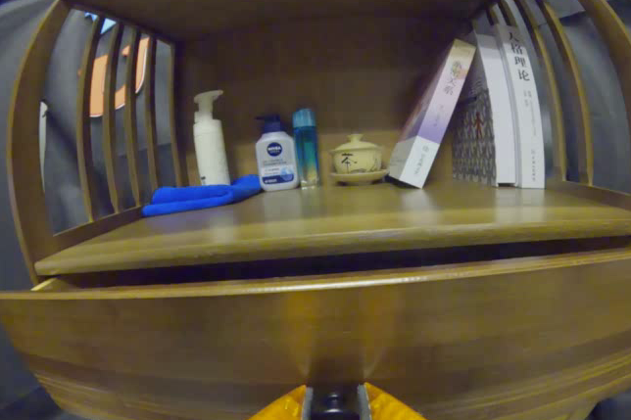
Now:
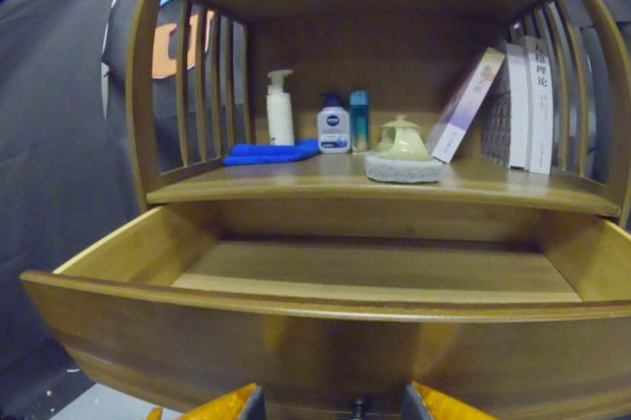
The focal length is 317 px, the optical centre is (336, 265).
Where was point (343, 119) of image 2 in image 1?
[287, 147]
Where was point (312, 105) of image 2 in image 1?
[248, 133]
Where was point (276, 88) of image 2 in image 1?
[204, 115]
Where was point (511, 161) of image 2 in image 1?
[499, 176]
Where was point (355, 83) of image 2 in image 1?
[299, 102]
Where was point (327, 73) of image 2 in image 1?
[267, 95]
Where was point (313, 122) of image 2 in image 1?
[251, 154]
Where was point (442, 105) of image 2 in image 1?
[405, 117]
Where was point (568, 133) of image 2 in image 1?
[565, 133]
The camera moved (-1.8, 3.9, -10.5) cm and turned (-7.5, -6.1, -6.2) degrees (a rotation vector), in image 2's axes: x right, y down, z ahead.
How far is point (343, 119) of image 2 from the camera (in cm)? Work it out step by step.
In image 1: (287, 147)
Lens distortion: too large to triangulate
Depth by eye ≈ 51.9 cm
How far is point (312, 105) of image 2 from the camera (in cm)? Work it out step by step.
In image 1: (248, 133)
Lens distortion: too large to triangulate
Depth by eye ≈ 54.6 cm
